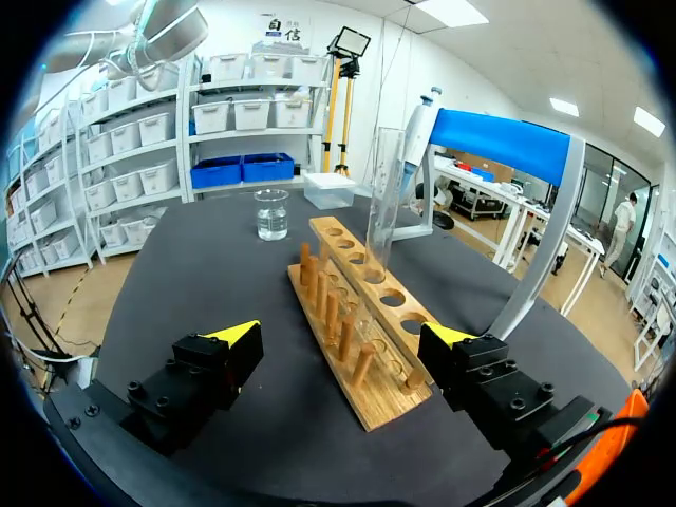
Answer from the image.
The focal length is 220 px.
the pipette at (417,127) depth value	29.8 centimetres
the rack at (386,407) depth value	15.0 centimetres
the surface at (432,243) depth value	44.7 centimetres
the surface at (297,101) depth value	139.3 centimetres
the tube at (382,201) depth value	15.8 centimetres
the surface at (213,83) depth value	110.6 centimetres
